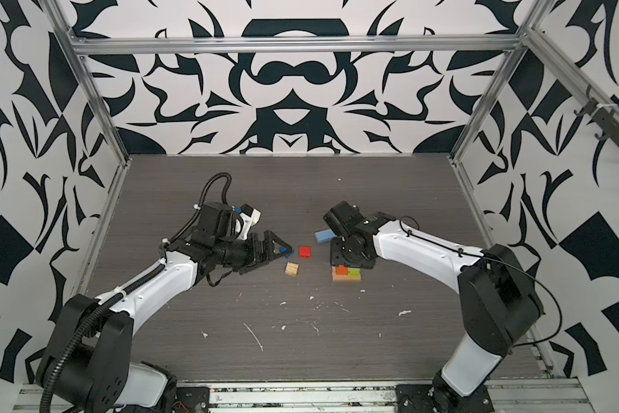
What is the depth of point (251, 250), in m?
0.75
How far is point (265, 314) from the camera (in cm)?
88.8
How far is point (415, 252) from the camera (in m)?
0.57
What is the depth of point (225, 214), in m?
0.70
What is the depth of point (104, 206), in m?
1.18
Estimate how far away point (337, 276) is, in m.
0.94
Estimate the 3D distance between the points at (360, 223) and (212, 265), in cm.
29.6
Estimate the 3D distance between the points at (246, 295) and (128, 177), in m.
0.62
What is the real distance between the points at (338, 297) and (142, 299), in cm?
55.6
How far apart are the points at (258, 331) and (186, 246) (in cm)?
33.7
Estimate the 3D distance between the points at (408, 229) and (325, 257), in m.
0.40
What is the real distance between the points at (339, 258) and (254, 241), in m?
0.22
